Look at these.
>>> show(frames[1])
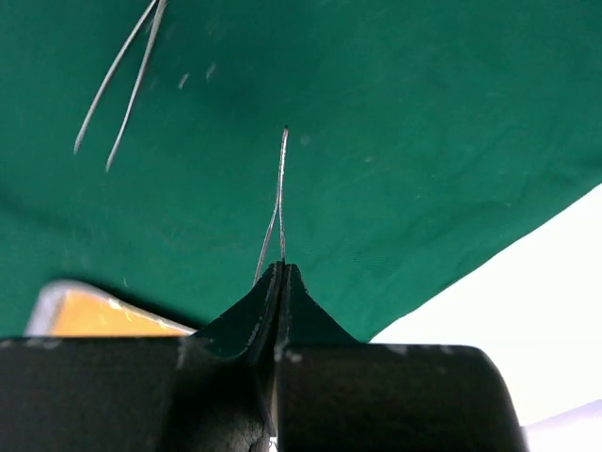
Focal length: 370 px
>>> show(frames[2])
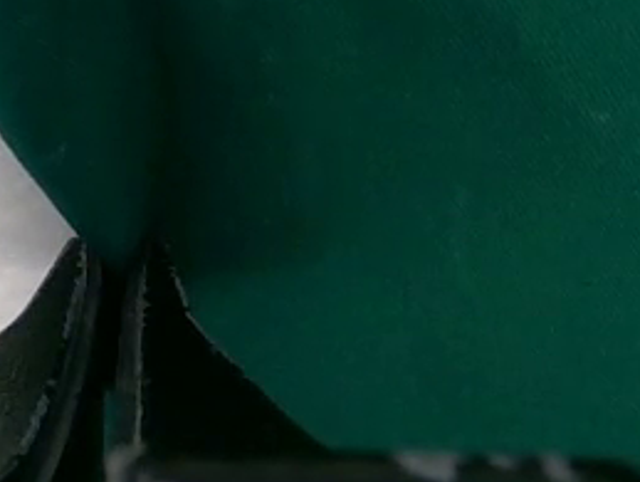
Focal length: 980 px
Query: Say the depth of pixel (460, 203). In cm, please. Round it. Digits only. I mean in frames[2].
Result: 16
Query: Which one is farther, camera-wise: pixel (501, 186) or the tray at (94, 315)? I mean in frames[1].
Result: tray at (94, 315)
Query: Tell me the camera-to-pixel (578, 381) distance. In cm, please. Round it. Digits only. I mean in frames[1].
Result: 39
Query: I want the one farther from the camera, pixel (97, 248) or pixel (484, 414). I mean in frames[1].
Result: pixel (97, 248)
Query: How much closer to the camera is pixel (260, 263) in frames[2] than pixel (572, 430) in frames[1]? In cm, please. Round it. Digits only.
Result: 30
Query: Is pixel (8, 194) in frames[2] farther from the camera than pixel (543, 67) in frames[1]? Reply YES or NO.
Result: NO.
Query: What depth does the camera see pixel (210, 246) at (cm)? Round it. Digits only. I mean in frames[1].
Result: 27
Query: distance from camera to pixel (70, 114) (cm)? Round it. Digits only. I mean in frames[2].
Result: 13
